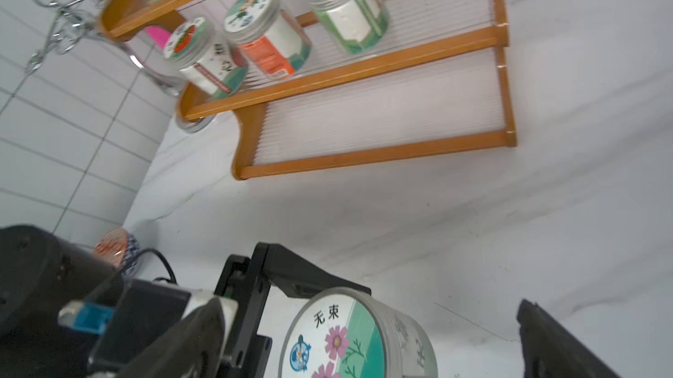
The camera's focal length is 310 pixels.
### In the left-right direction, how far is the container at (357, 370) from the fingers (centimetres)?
0.7 cm left

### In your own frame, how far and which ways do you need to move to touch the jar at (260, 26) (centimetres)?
13.3 cm left, 4.7 cm up, 32.7 cm forward

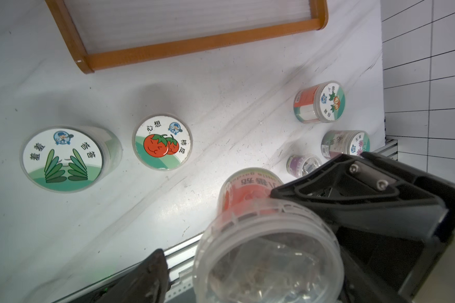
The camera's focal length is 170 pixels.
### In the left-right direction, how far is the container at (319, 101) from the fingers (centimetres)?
15.5 cm right

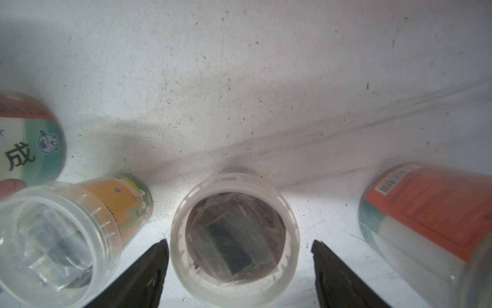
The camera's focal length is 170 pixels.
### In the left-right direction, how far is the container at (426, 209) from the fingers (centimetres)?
11.4 cm right

